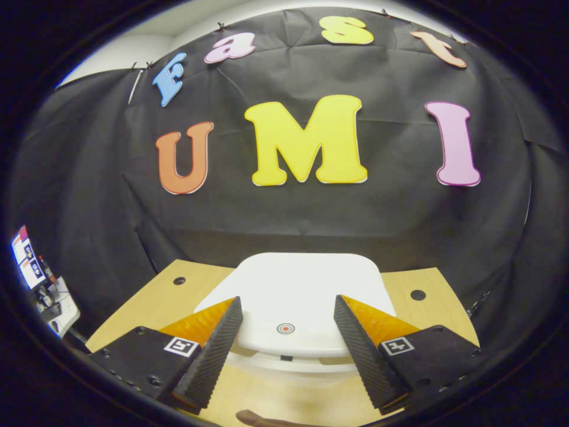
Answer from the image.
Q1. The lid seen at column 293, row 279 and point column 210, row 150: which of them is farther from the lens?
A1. Point column 210, row 150.

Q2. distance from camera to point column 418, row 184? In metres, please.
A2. About 0.432 m.

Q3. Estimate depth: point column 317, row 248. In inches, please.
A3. About 23.6 in.

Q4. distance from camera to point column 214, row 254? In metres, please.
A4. About 0.722 m.

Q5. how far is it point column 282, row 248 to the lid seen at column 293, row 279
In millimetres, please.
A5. About 407 mm.

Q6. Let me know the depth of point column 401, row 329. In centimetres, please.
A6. About 7.5 cm.

